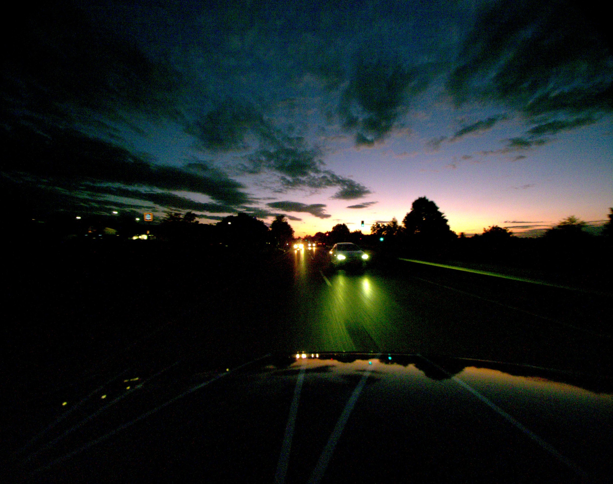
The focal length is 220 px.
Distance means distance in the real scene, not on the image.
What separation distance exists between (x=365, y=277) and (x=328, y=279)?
1.72 metres

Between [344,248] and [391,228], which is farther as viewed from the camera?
[391,228]

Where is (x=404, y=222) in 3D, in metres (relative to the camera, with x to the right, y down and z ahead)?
(21.49, -4.77, 48.05)

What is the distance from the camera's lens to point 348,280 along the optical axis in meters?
8.91

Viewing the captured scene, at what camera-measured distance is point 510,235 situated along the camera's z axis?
255ft

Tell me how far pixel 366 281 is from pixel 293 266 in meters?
7.10

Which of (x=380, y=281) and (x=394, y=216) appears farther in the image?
(x=394, y=216)

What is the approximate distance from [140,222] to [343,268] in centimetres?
8958

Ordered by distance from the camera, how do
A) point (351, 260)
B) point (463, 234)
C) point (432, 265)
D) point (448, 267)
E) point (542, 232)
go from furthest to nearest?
1. point (542, 232)
2. point (463, 234)
3. point (351, 260)
4. point (432, 265)
5. point (448, 267)

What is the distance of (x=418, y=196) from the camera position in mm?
48100

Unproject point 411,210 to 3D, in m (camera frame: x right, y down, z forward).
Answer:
(23.93, -7.87, 49.58)

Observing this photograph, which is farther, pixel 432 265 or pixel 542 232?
pixel 542 232

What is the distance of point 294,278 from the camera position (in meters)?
9.75

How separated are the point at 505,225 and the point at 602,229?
81.7 feet

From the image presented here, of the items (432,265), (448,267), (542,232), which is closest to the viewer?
(448,267)

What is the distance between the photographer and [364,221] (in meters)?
49.7

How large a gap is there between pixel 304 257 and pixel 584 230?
8343 cm

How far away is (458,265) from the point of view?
703 centimetres

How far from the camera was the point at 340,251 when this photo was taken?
14.6 m

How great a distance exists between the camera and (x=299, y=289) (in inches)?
296

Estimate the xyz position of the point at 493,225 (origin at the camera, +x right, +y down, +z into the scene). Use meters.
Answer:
(68.21, -7.00, 78.89)

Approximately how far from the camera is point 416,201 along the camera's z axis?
47.8 m

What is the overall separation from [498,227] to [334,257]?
93.8 metres
